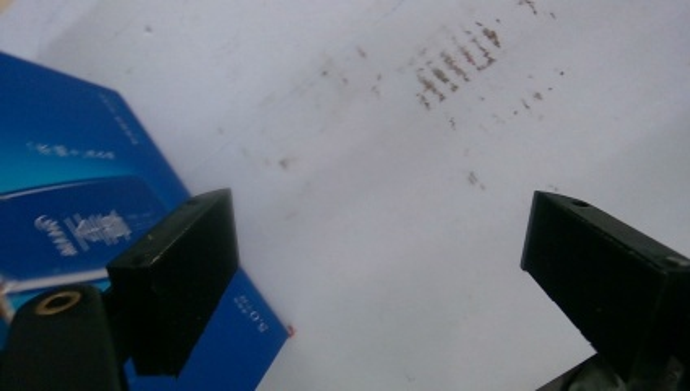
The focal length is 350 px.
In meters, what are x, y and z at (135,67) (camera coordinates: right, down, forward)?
(-0.170, -0.104, 0.285)

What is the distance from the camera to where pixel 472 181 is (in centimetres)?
26.4

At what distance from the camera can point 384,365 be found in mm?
280

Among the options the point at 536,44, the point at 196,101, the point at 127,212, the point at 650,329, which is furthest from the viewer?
the point at 196,101

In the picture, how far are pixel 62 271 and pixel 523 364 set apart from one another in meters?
0.300

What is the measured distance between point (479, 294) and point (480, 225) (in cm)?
5.3

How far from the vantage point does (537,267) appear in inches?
3.71

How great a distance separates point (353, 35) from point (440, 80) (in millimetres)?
73

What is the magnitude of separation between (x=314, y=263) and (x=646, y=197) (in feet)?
0.815

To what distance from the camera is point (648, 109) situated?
0.249m

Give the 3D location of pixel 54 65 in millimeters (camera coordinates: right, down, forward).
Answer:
(-242, -108, 292)

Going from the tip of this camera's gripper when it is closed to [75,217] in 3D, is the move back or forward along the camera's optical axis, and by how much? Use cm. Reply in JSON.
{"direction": "forward", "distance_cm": 5.6}

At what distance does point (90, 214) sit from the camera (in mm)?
179

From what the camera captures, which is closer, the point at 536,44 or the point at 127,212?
the point at 127,212

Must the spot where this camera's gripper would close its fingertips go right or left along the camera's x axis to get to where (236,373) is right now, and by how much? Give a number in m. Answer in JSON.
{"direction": "left", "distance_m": 0.073}

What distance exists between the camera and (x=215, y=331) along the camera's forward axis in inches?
8.36

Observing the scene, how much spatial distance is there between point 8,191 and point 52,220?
0.063 ft

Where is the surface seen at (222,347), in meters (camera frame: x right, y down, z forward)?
(-0.073, 0.090, 0.207)

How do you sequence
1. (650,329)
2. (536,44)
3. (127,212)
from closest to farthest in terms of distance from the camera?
(650,329), (127,212), (536,44)

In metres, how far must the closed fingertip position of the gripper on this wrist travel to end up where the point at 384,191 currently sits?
0.159

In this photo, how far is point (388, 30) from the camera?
26.3 centimetres

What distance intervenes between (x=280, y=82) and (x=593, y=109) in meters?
0.231

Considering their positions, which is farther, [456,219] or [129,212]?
[456,219]

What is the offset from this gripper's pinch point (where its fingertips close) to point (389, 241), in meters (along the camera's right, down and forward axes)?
(0.025, 0.028, 0.160)

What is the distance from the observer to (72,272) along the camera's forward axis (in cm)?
15.1

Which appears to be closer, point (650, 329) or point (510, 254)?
point (650, 329)

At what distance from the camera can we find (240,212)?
0.283 m
